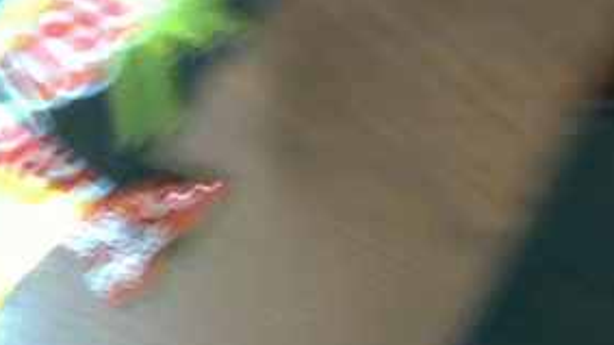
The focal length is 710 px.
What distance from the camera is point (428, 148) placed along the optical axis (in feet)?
0.787

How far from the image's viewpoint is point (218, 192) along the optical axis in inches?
8.76

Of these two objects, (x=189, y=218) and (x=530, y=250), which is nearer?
(x=189, y=218)

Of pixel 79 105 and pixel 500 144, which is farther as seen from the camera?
pixel 500 144

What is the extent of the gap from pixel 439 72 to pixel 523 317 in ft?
0.276

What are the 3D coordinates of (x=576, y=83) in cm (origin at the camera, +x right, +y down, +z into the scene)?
(9.5, -3.1, 25.1)

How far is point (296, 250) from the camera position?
0.232 meters

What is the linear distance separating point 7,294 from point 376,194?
121 mm

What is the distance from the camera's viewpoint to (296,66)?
0.225m

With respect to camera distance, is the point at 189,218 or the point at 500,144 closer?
the point at 189,218

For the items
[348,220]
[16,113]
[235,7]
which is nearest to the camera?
[16,113]

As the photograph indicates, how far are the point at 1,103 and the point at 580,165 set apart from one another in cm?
18.1

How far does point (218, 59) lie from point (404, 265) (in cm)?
9.4

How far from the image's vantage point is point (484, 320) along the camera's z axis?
24.2 cm

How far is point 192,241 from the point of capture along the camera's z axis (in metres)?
0.222

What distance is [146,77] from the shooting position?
0.647 feet

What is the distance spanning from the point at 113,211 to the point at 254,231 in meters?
0.050

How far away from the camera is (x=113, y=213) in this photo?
195 mm

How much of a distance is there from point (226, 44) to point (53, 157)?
63 millimetres

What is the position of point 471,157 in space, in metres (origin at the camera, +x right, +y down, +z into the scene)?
(0.056, -0.005, 0.244)

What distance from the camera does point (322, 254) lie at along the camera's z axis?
0.235 metres

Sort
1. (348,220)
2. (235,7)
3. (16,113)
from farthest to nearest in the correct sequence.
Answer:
(348,220)
(235,7)
(16,113)

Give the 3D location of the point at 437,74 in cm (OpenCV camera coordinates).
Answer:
(4.3, -3.3, 23.7)
